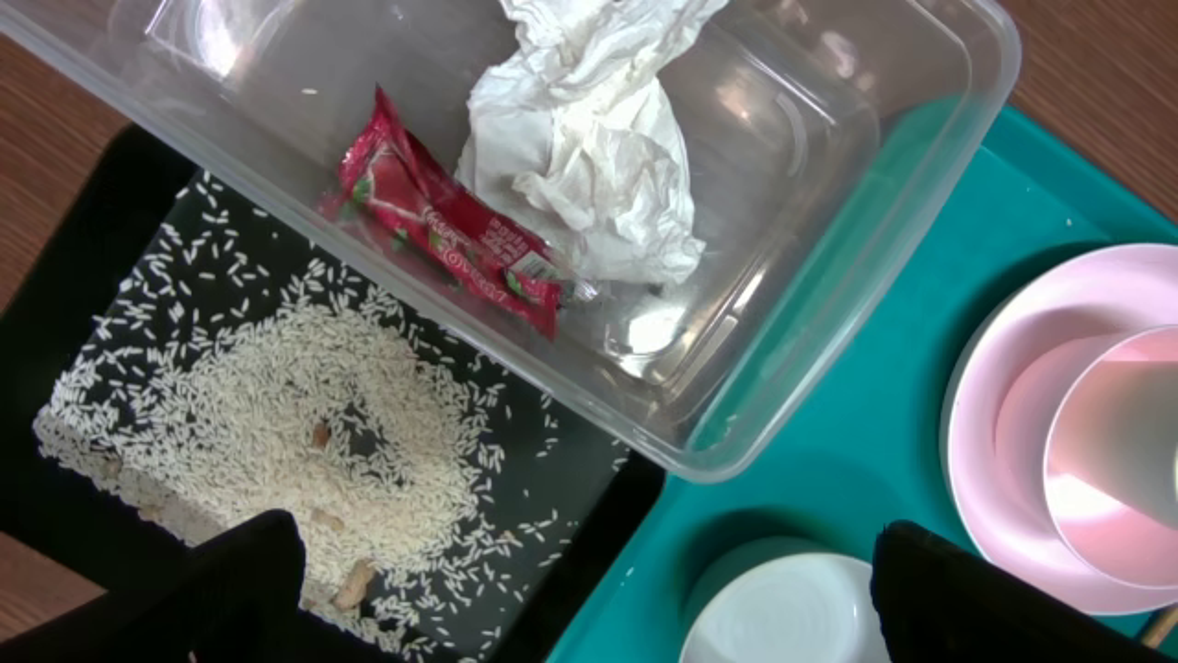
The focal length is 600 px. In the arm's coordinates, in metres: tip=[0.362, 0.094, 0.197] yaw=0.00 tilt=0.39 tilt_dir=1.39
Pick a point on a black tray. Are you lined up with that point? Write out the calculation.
Black tray: at (70, 522)
Going straight down, the gripper lands at: (565, 412)
Gap right in the picture ~ -0.235 m
Gap up in the picture ~ -0.074 m
Picture right, in the arm's axes = (cos(yaw), sin(yaw)) = (cos(0.00), sin(0.00)) = (1.000, 0.000)
Picture up, in the arm's axes = (-sin(yaw), cos(yaw)) = (0.000, 1.000)
Move = gap right * picture right + gap up * picture up = -0.235 * (1.000, 0.000) + (-0.074) * (0.000, 1.000) = (-0.235, -0.074) m
Target = tip + move = (0.362, 0.094) + (-0.235, -0.074) = (0.127, 0.020) m
Distance to move = sqrt((-0.235)**2 + (-0.074)**2) = 0.246 m
Lined up (within 0.02 m)? 0.246 >= 0.02, so no
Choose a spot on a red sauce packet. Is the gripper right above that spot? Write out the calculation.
Red sauce packet: at (398, 185)
Going straight down, the gripper lands at: (565, 412)
Gap right in the picture ~ -0.070 m
Gap up in the picture ~ 0.085 m
Picture right, in the arm's axes = (cos(yaw), sin(yaw)) = (cos(0.00), sin(0.00)) = (1.000, 0.000)
Picture up, in the arm's axes = (-sin(yaw), cos(yaw)) = (0.000, 1.000)
Move = gap right * picture right + gap up * picture up = -0.070 * (1.000, 0.000) + 0.085 * (0.000, 1.000) = (-0.070, 0.085) m
Target = tip + move = (0.362, 0.094) + (-0.070, 0.085) = (0.292, 0.179) m
Distance to move = sqrt((-0.070)**2 + 0.085**2) = 0.110 m
Lined up (within 0.02 m)? 0.110 >= 0.02, so no
